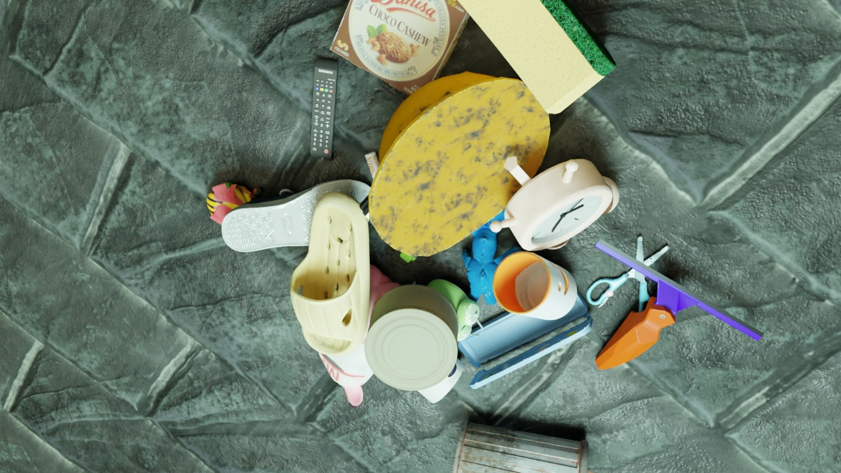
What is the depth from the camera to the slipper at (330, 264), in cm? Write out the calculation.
Edges: (330, 193), (330, 355)
True span across the view ~ 22.7 cm
Span in pixels = 355 - 193 = 162 px
Focal length ~ 600 px
Distance from the camera = focal length * true span / span in pixels = 600 * 22.7 / 162 = 84.1 cm
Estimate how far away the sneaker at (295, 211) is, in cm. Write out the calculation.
Edges: (221, 232), (369, 191)
True span across the view ~ 23.0 cm
Span in pixels = sqrt((369 - 221)**2 + (232 - 191)**2) = 154 px
Distance from the camera = focal length * true span / span in pixels = 600 * 23.0 / 154 = 89.6 cm
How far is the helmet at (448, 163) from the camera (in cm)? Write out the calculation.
Edges: (451, 75), (451, 247)
True span across the view ~ 22.1 cm
Span in pixels = 247 - 75 = 172 px
Distance from the camera = focal length * true span / span in pixels = 600 * 22.1 / 172 = 77.1 cm
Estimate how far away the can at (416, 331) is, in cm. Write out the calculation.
Edges: (412, 284), (412, 390)
True span across the view ~ 14.6 cm
Span in pixels = 390 - 284 = 106 px
Distance from the camera = focal length * true span / span in pixels = 600 * 14.6 / 106 = 82.6 cm
